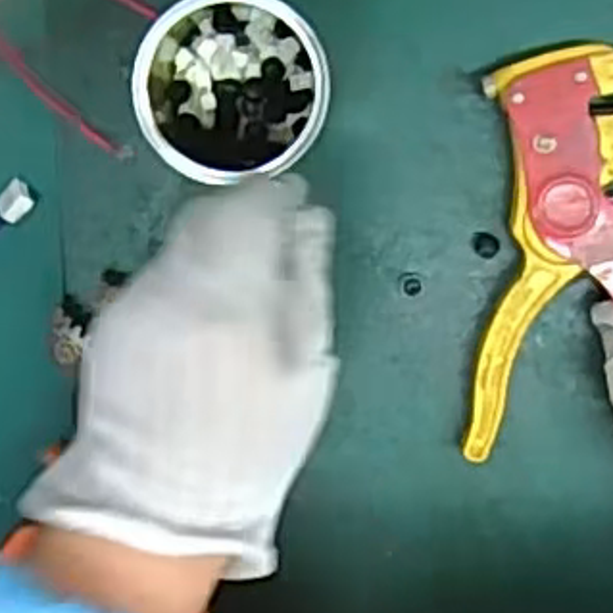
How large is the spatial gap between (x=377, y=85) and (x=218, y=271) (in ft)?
0.551

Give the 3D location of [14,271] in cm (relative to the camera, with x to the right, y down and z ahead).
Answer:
(-13.0, -1.5, 51.2)

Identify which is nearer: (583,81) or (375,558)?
(583,81)

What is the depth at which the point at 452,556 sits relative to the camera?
523 mm

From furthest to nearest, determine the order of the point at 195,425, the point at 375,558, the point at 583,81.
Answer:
1. the point at 375,558
2. the point at 583,81
3. the point at 195,425

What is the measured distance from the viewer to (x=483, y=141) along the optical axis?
48.7 centimetres

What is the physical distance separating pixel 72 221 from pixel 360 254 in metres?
0.128

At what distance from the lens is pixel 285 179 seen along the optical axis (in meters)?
0.394

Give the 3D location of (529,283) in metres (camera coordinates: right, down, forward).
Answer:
(0.089, -0.010, 0.479)

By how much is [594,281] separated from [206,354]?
190 mm

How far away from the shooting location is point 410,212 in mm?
497

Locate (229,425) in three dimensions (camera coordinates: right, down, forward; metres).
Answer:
(-0.024, 0.036, 0.359)

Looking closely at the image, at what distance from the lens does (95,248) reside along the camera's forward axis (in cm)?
50.9

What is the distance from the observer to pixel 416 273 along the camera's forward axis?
0.501 metres

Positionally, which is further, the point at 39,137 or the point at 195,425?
the point at 39,137

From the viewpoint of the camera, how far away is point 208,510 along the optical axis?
364 mm

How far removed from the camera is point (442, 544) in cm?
52.3

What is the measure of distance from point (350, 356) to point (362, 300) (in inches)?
0.98

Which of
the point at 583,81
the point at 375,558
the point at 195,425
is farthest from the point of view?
the point at 375,558

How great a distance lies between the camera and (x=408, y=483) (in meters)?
0.519

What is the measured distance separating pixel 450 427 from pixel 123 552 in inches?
7.88

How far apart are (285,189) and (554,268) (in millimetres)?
139

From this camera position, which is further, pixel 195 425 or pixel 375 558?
pixel 375 558
